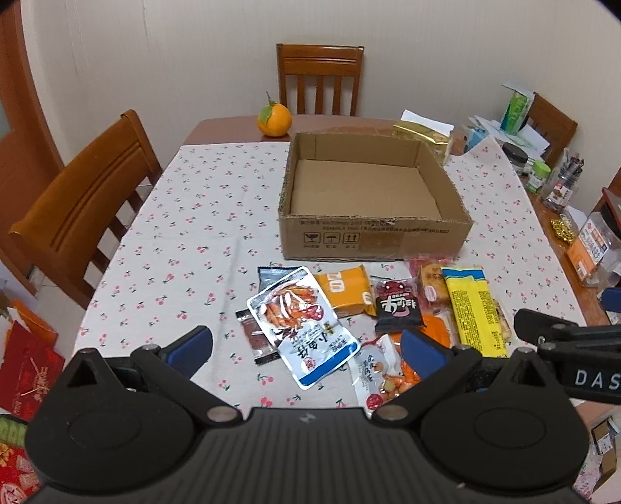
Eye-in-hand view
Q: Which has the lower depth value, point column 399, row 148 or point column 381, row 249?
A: point column 381, row 249
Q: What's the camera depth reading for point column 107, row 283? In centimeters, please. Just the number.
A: 35.0
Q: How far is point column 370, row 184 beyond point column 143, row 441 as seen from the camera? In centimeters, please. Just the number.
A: 44.0
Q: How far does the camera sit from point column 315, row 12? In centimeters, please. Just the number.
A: 90.6
